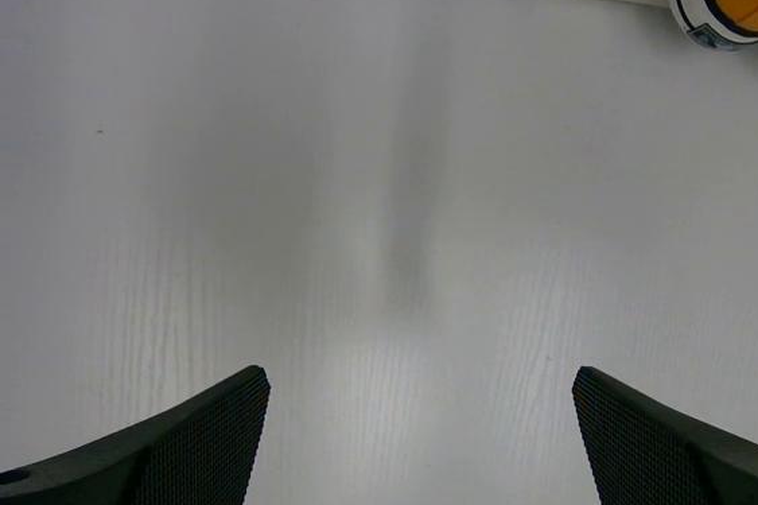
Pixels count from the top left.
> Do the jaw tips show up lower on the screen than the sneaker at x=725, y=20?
yes
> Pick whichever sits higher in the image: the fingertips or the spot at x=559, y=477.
the fingertips
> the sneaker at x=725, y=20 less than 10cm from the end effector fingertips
no
